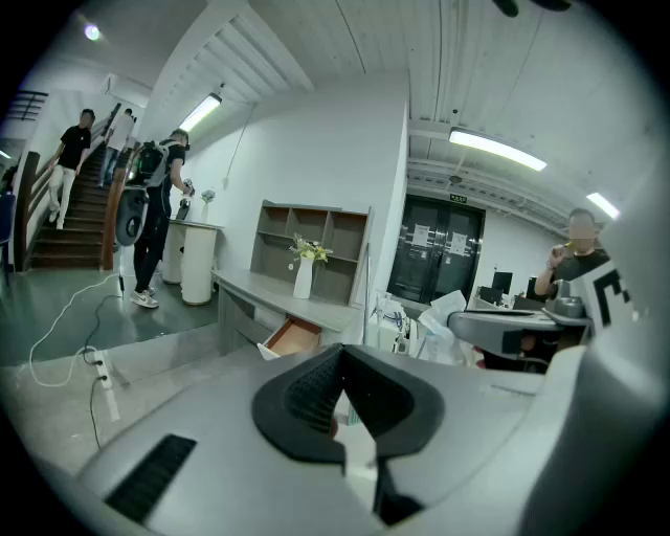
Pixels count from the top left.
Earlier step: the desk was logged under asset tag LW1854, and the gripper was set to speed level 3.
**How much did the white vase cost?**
Can't tell from the photo.

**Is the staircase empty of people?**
No, there are people on the staircase.

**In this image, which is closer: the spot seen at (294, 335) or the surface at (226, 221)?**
the spot seen at (294, 335)

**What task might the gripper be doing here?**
Possibly handling something near the desk; it's not clear.

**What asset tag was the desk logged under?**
The desk was logged under asset tag LW1854.

